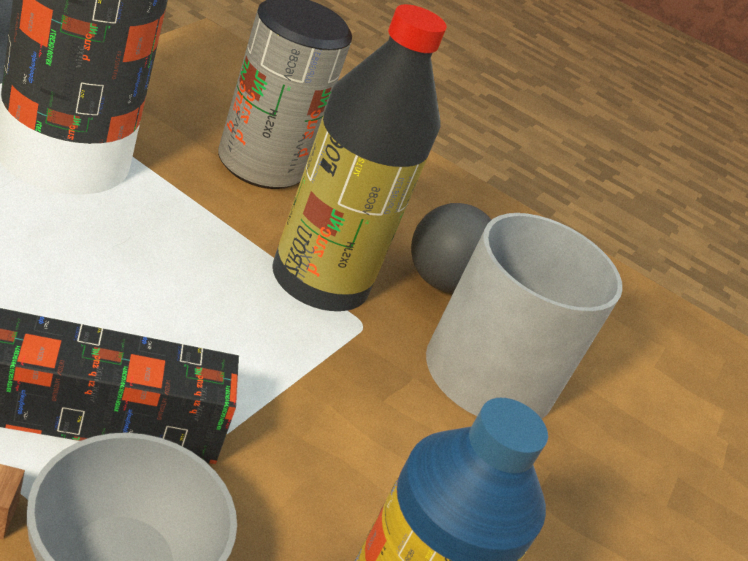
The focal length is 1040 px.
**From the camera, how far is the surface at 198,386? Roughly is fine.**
Roughly 514 millimeters.

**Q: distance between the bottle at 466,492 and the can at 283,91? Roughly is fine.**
355 millimeters or so.

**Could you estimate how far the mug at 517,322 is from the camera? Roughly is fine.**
I'd estimate 591 millimeters.

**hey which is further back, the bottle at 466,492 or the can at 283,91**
The can is further.

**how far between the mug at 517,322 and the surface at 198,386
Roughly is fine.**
Straight line: 187 millimeters.

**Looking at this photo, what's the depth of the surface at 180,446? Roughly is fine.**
Close to 489 millimeters.

